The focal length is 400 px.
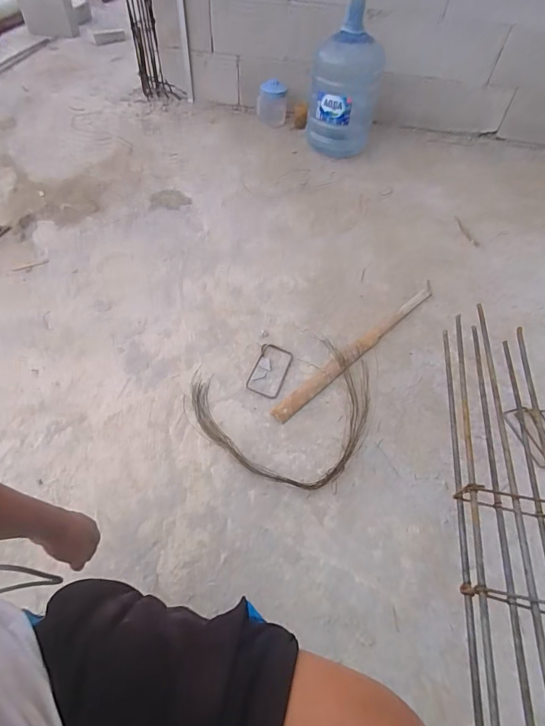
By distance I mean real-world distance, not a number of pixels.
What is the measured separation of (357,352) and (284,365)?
0.205 meters

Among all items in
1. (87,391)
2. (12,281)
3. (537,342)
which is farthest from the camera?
(12,281)

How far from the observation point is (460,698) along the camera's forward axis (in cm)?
66.6

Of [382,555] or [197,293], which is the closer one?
[382,555]

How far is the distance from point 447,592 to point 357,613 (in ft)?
0.590

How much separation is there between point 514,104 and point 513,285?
120.0 cm

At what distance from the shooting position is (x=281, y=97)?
2037 mm

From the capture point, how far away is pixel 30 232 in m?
1.465

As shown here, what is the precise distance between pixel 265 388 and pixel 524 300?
911mm

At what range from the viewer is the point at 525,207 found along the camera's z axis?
66.96 inches

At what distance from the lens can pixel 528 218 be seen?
5.373 feet

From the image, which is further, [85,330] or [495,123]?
[495,123]

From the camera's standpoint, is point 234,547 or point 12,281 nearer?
point 234,547

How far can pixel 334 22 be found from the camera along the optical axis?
1781 mm

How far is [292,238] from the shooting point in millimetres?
1450

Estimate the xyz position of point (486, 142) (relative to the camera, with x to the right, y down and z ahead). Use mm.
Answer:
(1089, -1123, 2039)

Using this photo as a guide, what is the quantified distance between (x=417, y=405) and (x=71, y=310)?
42.57 inches

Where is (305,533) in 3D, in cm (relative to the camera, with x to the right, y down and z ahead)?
(6.8, 34.5, 80.6)

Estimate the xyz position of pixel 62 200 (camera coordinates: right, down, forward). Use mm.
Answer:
(-863, -665, 1641)

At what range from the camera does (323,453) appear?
91.4cm

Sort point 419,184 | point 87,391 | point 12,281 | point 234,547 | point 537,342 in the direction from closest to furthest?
point 234,547, point 87,391, point 537,342, point 12,281, point 419,184

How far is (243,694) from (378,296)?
114.6 centimetres

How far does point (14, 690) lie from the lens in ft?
0.921
